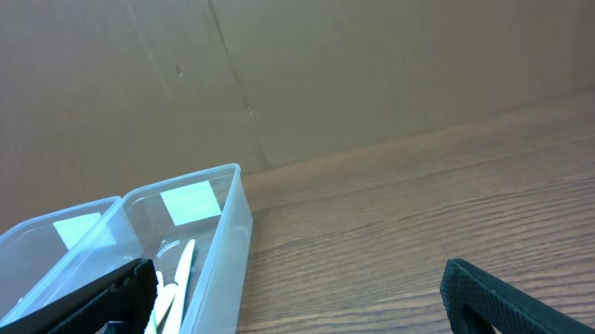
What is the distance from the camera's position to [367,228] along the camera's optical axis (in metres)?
0.393

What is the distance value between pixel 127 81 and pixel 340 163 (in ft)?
1.428

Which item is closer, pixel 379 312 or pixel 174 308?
pixel 379 312

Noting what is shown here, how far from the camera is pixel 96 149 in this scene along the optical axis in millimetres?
630

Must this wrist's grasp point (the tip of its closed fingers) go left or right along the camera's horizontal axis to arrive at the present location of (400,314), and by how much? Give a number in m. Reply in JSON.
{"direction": "right", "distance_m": 0.097}

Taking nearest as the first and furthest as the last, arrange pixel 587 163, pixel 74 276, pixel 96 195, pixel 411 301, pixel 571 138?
pixel 411 301 → pixel 74 276 → pixel 587 163 → pixel 571 138 → pixel 96 195

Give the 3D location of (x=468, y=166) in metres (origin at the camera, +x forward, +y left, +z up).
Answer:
(0.454, -0.262, -0.001)

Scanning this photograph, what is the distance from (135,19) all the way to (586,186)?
2.309 ft

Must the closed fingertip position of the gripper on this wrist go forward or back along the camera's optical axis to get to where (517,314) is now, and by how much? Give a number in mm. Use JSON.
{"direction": "back", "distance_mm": 32}

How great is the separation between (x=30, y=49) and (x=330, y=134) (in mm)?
580

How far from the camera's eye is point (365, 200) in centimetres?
44.9

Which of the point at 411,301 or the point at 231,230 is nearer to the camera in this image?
the point at 411,301

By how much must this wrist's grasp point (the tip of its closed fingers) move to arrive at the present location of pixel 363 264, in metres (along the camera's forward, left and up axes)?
(0.245, -0.077, -0.077)

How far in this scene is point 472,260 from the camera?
30.4 cm

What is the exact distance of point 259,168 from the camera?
648 mm

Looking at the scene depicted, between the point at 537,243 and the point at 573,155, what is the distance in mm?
195

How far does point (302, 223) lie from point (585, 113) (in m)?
0.499

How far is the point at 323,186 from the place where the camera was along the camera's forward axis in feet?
1.720

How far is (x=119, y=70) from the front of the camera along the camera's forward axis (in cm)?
56.1

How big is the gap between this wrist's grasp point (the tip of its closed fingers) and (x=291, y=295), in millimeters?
259

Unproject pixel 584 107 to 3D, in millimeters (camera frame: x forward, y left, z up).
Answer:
(515, -498, 101)

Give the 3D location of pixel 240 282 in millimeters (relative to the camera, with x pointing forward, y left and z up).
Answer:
(352, 64, -137)

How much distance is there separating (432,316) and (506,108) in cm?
49.7

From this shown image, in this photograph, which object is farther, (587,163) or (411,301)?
(587,163)

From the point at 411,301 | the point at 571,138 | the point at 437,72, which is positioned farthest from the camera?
the point at 437,72

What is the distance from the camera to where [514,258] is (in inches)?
11.54

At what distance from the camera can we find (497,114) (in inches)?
22.91
